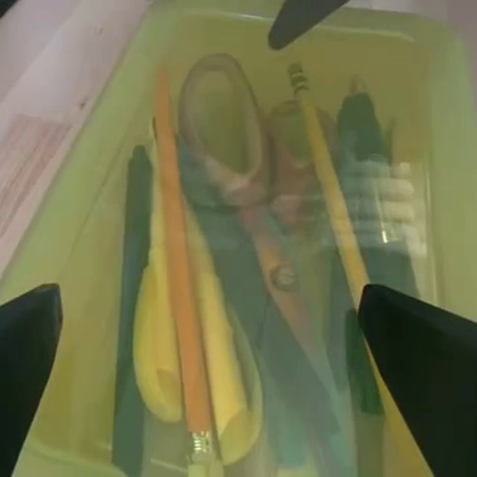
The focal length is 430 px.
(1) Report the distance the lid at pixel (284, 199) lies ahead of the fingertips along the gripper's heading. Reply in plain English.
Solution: About 8.3 centimeters, forward only.
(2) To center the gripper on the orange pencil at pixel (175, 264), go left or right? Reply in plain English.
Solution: That's left.
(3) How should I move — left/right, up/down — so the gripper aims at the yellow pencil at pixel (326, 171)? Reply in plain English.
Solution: The move is 5.7 centimeters right and 1.6 centimeters up.
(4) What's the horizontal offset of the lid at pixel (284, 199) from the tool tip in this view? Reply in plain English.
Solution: About 3.6 centimeters right, I think.
